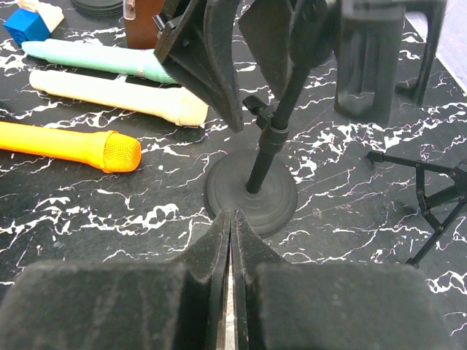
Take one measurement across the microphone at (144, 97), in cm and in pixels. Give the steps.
Real size ≈ 23.6 cm
Edges: (34, 70), (206, 113)
Size in pixels = √((206 - 34)² + (113 - 70)²) = 177 px
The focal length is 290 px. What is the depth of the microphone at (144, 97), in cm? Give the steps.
Distance from the camera = focal length · real size / size in pixels = 290 · 23.6 / 177 = 38.7 cm
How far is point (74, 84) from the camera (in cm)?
37.0
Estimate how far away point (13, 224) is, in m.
0.317
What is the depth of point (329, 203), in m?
0.366
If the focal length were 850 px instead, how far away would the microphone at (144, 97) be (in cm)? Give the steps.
Distance from the camera = focal length · real size / size in pixels = 850 · 23.6 / 177 = 113.3 cm
